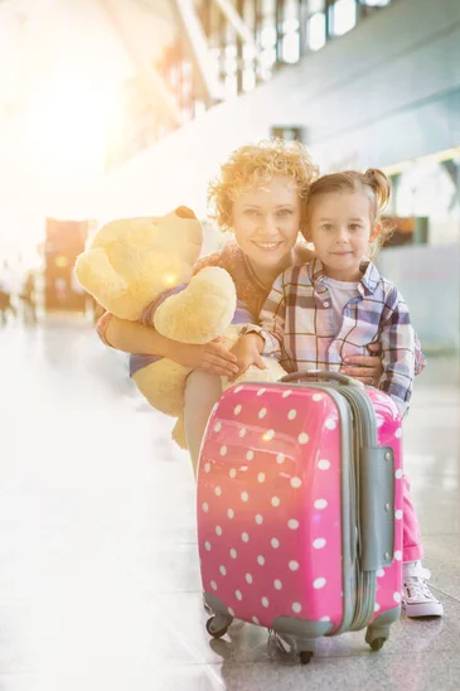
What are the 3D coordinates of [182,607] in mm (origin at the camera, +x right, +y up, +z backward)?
(-147, -803, -3237)

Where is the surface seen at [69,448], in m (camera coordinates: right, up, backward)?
(-0.99, -0.63, -6.51)

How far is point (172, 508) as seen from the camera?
4780mm

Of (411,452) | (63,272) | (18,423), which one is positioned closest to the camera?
(411,452)

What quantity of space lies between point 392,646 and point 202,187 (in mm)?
30877

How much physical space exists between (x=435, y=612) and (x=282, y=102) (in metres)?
23.2

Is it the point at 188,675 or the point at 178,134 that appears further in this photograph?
the point at 178,134

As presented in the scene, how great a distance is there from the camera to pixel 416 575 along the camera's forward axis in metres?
3.22

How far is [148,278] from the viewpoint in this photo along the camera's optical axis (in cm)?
315

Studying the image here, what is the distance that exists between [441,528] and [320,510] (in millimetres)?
2062

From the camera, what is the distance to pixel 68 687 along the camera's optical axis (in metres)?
2.54

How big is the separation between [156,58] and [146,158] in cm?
1101

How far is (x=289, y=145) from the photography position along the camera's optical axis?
327 centimetres

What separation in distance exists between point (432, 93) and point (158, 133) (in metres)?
38.9

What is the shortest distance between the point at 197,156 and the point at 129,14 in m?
13.0

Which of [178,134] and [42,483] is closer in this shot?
[42,483]

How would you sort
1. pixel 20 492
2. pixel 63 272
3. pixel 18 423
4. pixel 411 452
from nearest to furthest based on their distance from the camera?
pixel 20 492
pixel 411 452
pixel 18 423
pixel 63 272

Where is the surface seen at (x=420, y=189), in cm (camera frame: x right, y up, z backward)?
(345, 283, -1916)

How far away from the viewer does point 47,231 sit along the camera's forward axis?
50.5m

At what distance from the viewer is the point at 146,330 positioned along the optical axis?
319 centimetres

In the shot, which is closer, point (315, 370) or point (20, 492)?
point (315, 370)

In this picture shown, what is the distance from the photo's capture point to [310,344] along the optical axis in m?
3.11

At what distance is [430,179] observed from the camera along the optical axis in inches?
740
